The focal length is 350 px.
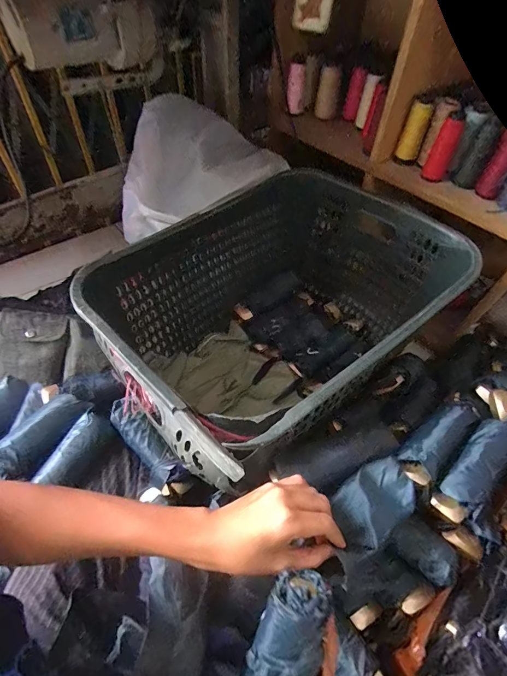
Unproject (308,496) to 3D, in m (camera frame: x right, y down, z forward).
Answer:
(0.052, 0.148, 0.330)

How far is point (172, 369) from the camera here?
2.405 ft

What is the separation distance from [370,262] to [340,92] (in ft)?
1.331

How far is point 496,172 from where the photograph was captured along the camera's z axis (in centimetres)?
61.2

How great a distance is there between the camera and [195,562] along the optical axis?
0.312 meters

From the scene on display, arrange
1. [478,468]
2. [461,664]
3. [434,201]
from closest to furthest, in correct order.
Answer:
1. [461,664]
2. [478,468]
3. [434,201]

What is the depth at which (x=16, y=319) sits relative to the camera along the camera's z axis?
2.203 feet

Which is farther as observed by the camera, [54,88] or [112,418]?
[54,88]

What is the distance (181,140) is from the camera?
772 millimetres

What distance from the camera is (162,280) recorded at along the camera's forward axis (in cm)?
63.5

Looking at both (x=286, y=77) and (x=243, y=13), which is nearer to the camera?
(x=243, y=13)

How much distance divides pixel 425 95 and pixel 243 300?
1.700 feet

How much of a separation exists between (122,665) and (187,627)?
2.92 inches

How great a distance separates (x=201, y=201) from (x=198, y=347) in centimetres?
35.4

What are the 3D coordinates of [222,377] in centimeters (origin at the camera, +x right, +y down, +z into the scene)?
(-6.8, 8.5, 76.8)

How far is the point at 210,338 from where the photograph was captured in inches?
31.40

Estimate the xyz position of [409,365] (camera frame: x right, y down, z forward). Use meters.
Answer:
(0.277, 0.048, 0.626)

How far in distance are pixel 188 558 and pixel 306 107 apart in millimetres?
944

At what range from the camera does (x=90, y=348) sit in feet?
2.256

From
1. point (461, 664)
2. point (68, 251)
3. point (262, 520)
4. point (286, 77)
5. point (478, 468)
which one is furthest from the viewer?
point (68, 251)

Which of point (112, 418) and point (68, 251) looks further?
point (68, 251)

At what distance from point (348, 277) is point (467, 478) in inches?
19.67

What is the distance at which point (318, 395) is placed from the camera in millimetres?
402
